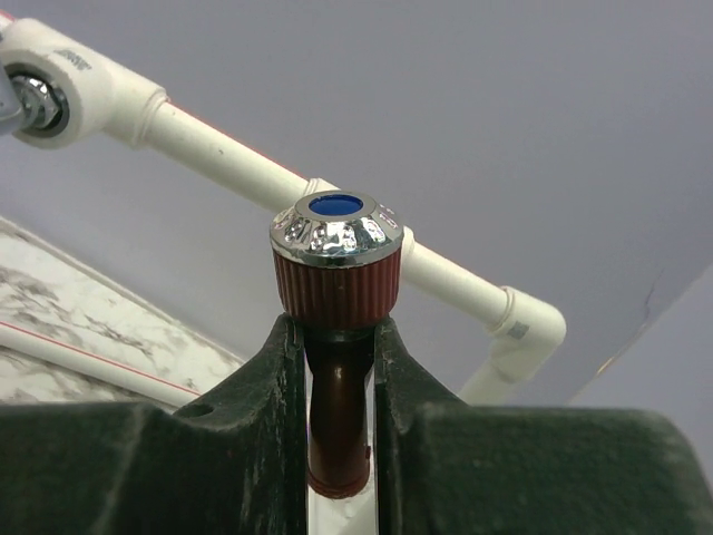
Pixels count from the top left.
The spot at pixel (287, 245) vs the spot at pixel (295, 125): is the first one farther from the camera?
No.
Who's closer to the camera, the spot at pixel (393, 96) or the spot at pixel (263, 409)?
The spot at pixel (263, 409).
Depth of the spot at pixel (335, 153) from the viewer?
Around 555 mm.
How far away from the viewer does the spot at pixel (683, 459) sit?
Around 31 mm.
